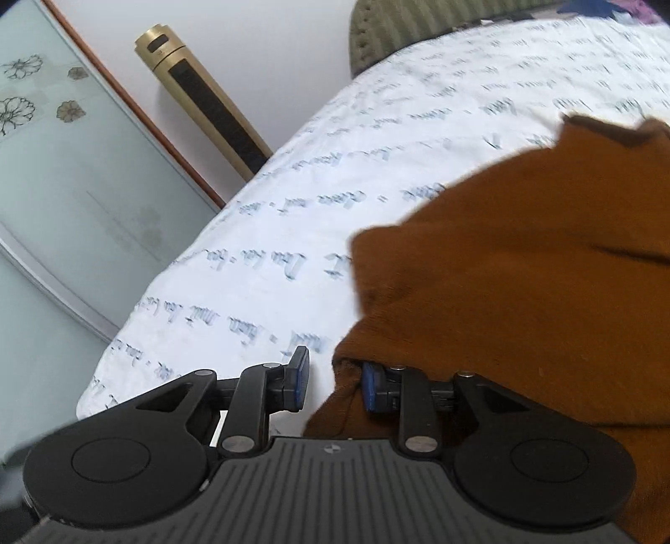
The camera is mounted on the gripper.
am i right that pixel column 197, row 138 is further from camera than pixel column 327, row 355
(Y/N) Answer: Y.
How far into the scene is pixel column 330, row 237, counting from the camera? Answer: Maybe 0.263 m.
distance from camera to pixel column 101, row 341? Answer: 0.548 m from the camera.
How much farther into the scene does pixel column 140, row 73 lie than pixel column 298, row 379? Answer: Depth difference is 0.717 m.
